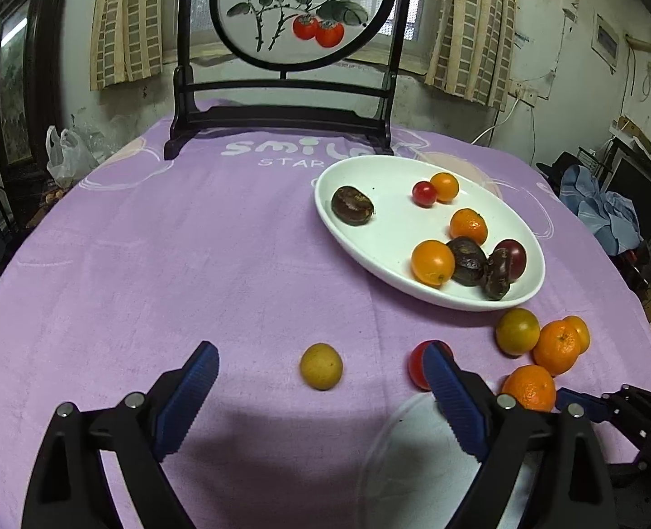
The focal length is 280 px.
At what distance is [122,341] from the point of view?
15.0 centimetres

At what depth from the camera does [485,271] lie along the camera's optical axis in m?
0.200

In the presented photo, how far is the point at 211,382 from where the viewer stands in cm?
9.8

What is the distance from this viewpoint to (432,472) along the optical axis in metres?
0.120

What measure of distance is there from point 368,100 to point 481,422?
1.102 m

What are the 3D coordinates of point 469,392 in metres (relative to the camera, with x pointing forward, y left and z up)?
(0.075, -0.047, -0.041)

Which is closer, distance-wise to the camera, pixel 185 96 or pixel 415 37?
pixel 185 96

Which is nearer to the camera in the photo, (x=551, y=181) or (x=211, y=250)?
(x=211, y=250)

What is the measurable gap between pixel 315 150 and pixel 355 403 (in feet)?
1.141

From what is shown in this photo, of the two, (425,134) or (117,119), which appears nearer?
(425,134)

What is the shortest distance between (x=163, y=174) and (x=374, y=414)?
1.175ft

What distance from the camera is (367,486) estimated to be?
0.373ft

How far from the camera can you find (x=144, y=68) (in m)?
0.656

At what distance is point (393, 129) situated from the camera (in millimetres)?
517

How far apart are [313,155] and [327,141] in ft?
0.246

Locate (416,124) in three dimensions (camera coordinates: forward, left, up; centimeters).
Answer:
(98.5, -37.3, 56.7)

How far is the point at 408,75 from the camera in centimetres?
84.1

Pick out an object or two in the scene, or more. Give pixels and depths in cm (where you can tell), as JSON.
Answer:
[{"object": "white plate", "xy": [351, 247], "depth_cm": 19.7}, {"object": "dark wooden screen stand", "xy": [279, 116], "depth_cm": 40.7}, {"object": "red tomato", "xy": [417, 364]}, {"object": "small yellow fruit", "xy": [322, 367], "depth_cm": 14.5}]
